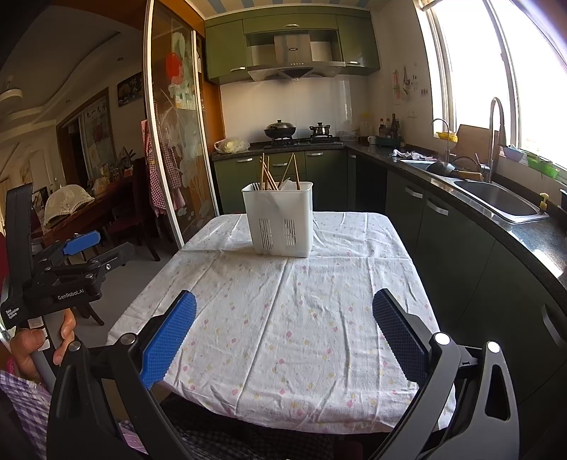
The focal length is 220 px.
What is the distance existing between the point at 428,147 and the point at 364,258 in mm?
1496

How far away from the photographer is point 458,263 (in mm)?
539

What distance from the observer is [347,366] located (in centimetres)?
24.7

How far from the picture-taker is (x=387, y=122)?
175.2 centimetres

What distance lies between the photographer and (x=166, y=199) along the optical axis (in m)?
1.196

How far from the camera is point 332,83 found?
2028 millimetres

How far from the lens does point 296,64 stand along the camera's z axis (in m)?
1.582

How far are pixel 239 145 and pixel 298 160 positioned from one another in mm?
590

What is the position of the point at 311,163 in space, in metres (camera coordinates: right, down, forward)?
(0.275, -0.656, 1.949)

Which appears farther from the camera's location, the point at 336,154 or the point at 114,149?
the point at 114,149

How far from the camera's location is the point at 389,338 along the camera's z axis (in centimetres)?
8.6

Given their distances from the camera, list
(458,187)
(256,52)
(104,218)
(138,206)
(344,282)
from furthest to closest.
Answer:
1. (104,218)
2. (256,52)
3. (138,206)
4. (458,187)
5. (344,282)

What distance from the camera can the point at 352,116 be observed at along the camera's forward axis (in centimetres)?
220.4

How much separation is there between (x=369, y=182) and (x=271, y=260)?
3.899ft

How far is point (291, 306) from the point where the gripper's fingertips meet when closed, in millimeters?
251

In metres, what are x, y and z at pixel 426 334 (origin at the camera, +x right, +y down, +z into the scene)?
(0.058, 0.041, 0.067)

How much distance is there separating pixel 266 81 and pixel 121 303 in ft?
8.671

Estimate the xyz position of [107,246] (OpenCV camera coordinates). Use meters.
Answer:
(-2.332, 0.170, 2.247)

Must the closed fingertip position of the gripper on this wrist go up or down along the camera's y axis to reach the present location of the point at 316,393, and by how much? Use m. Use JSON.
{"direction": "down", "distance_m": 0.163}

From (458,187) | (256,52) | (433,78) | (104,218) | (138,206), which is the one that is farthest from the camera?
(104,218)

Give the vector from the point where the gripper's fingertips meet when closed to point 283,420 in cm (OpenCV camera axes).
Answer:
(0.1, 19.1, 6.3)

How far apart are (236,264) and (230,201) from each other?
5.799ft

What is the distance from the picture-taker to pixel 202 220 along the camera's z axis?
177.8 cm

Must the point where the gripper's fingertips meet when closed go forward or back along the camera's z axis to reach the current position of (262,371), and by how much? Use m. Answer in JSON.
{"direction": "forward", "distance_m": 0.126}

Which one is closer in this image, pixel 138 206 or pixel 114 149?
pixel 138 206

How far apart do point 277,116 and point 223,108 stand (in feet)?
2.128

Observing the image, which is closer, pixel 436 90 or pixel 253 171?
pixel 436 90
